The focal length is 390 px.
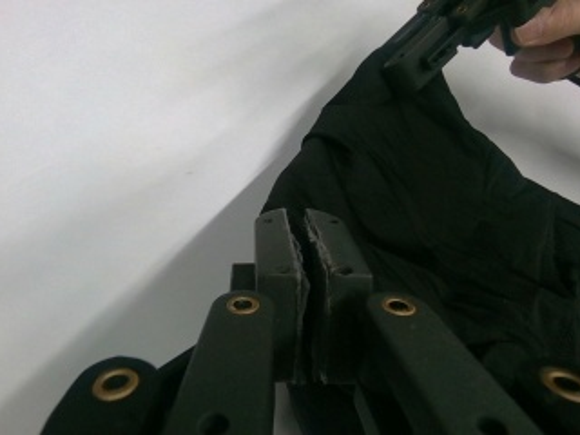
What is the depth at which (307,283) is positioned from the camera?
8.7cm

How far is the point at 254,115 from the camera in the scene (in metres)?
0.233

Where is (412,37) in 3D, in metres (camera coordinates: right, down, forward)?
(0.067, -0.099, 0.220)

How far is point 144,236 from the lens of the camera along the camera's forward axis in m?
0.164

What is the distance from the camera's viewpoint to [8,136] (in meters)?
0.167

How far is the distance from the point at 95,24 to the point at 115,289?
17.4 cm

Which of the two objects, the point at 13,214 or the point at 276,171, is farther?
the point at 276,171

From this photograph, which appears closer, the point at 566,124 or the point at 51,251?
the point at 51,251

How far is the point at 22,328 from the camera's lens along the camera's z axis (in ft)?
0.415

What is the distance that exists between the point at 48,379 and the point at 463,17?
0.246 m

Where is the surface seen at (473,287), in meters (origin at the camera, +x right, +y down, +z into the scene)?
(0.094, 0.036, 0.209)

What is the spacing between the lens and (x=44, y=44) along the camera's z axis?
205 millimetres

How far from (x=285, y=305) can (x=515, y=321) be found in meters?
0.172

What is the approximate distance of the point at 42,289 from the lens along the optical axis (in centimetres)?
13.7

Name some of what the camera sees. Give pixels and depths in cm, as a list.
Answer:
- black garment (457, 207): 23.6 cm

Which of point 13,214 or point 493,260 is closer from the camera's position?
point 13,214

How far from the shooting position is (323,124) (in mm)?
224

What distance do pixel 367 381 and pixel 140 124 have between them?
17.3 centimetres
